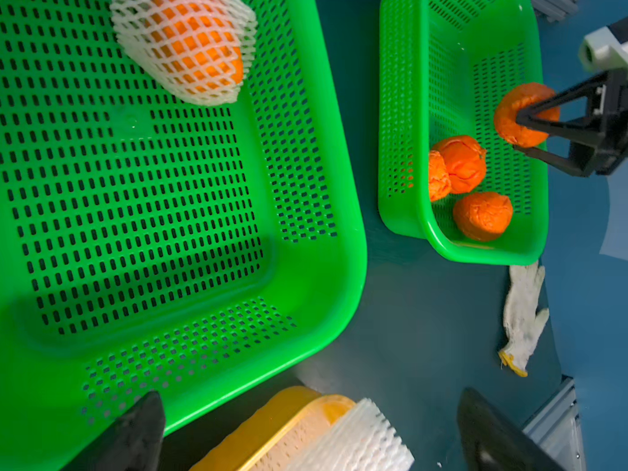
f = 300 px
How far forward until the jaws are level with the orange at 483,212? 29.9 centimeters
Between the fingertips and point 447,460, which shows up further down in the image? point 447,460
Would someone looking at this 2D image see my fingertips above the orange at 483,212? no
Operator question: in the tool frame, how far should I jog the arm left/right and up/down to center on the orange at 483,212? right by 22.8 centimeters / down by 8.5 centimeters
